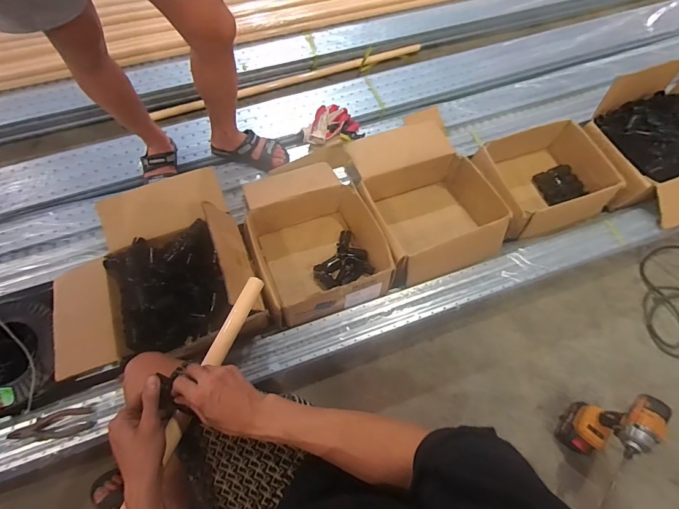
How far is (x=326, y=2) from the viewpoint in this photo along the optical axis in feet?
5.161

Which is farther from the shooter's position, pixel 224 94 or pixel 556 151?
pixel 556 151

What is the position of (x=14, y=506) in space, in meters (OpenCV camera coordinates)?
(-0.769, 0.596, 0.869)

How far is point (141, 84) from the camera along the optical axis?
130.9cm

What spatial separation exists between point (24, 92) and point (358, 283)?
1.299m

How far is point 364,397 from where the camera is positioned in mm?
1046

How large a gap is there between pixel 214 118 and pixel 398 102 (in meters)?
0.651

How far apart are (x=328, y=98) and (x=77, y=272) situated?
3.064 ft

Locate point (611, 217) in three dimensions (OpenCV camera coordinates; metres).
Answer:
(0.809, -0.111, 1.192)

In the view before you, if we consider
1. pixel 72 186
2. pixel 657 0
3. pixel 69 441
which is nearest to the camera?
pixel 69 441

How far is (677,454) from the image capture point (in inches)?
40.48

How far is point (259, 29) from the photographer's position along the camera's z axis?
1.493 meters

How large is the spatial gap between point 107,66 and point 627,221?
4.770 ft

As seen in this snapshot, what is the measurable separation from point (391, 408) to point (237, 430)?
0.645 meters

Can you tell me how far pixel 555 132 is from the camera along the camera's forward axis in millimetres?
1286

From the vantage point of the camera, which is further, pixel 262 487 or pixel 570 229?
pixel 570 229

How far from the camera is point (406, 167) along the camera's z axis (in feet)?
3.681

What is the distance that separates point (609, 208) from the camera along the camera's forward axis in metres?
1.226

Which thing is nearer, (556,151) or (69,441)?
(69,441)

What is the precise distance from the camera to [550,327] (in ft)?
3.811

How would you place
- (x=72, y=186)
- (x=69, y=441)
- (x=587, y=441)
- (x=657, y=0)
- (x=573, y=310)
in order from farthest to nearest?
1. (x=657, y=0)
2. (x=573, y=310)
3. (x=72, y=186)
4. (x=587, y=441)
5. (x=69, y=441)

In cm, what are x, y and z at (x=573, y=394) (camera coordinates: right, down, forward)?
(63.6, 38.1, 108.2)

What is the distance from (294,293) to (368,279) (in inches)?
8.60
